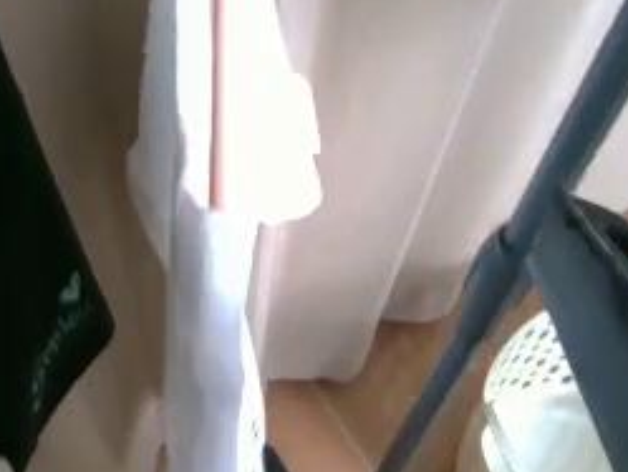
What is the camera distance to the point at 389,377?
1300mm

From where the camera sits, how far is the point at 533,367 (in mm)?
1167

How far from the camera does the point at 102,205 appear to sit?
702 millimetres

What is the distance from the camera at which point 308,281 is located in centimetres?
96.3

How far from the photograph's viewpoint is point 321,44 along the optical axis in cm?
64.3
